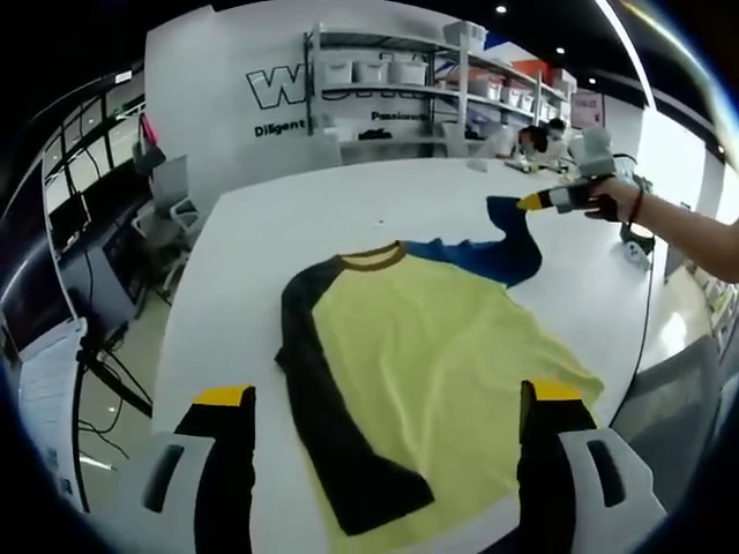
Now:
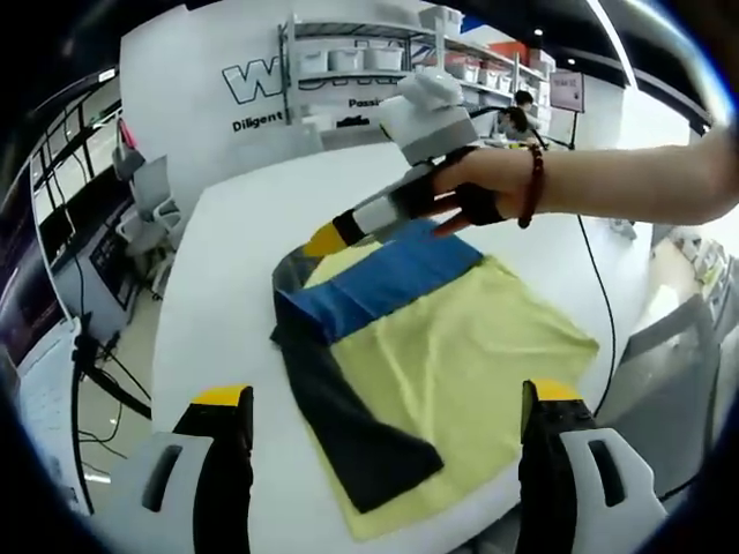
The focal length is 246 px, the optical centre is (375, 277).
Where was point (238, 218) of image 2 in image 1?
[252, 229]
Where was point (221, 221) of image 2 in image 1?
[235, 229]
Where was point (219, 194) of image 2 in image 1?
[236, 201]
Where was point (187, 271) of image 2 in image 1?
[198, 278]
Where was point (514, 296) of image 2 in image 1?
[523, 331]
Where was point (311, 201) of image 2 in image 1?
[326, 217]
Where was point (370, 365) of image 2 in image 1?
[371, 394]
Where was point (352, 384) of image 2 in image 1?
[352, 412]
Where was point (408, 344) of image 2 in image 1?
[411, 376]
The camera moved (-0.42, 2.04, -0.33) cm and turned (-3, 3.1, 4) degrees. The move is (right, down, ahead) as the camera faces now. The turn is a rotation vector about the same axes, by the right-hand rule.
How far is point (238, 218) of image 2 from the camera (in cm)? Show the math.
Match in image 1: (252, 229)
Lens distortion: too large to triangulate
Depth ≈ 54.8 cm
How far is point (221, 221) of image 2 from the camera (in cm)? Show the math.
Match in image 1: (235, 229)
Lens distortion: too large to triangulate
Depth ≈ 55.3 cm
